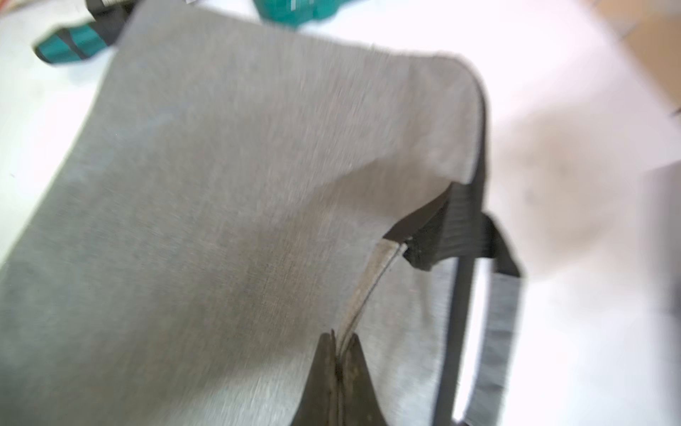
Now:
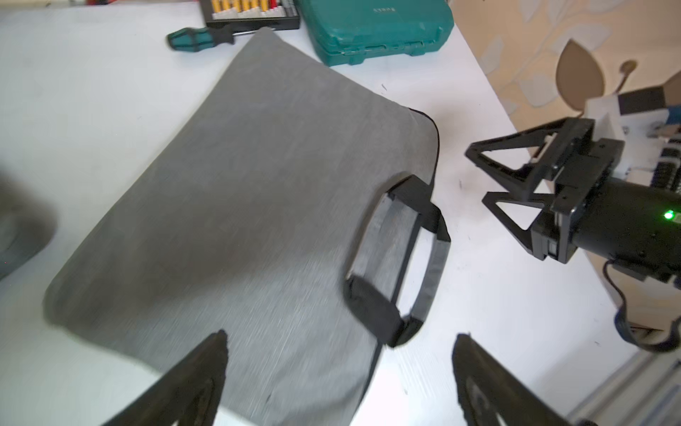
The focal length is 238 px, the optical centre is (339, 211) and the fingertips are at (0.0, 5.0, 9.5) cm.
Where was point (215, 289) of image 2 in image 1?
out of view
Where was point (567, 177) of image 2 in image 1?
out of view
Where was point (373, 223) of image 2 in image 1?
[371, 297]
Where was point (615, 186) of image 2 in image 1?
out of view
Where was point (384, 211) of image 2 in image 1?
[387, 270]
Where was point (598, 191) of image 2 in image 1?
out of view
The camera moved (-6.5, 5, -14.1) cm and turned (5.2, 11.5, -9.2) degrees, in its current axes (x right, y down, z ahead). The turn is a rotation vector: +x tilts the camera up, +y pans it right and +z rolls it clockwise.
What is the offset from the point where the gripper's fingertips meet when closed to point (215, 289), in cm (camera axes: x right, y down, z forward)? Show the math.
Same point in image 1: out of view, so can't triangulate
Estimated depth ≈ 23.1 cm
Right of the camera ≈ -12.1 cm
Down from the camera ≈ 7.1 cm
From the fingertips = (right, down, depth) - fingertips = (-12.1, 7.1, 23.1) - (0.0, 5.0, 9.5) = (-12.1, 2.1, 13.6) cm
Between the fingers? no
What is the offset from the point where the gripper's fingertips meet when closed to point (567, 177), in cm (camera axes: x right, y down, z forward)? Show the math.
Same point in image 1: out of view, so can't triangulate
Estimated depth ≈ 18.5 cm
Right of the camera ≈ 17.8 cm
Down from the camera ≈ -2.5 cm
From the fingertips = (right, down, depth) - fingertips = (17.8, -2.5, 18.5) - (0.0, 5.0, 9.5) = (17.8, -7.5, 9.0) cm
Between the fingers? no
